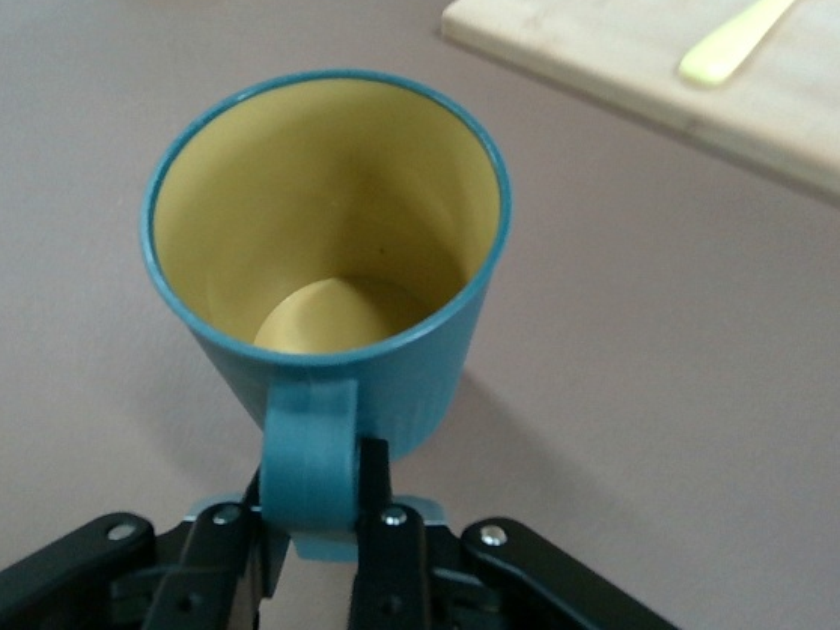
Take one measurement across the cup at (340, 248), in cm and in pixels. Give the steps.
Actual size ≈ 10.3 cm
Opposite edges: (263, 83), (428, 435)
Apparent size = √((428 - 263)² + (435 - 83)²) = 389 px
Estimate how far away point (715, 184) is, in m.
0.265
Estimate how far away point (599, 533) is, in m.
0.188
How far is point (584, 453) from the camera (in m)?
0.203
